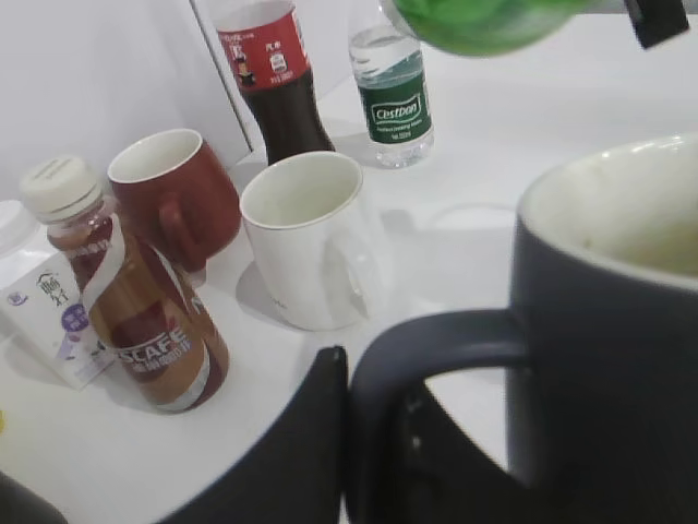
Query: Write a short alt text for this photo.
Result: Mugs and bottled drinks on a white table, with a dark mug close to the camera.
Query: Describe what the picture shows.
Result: A white surface holds several mugs, a cola bottle, a water bottle, a Nescafe bottle and a white carton, with a green object partly in view at the top.
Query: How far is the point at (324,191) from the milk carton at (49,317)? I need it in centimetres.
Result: roughly 19.2 centimetres
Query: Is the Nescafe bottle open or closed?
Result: Closed, with its cap on
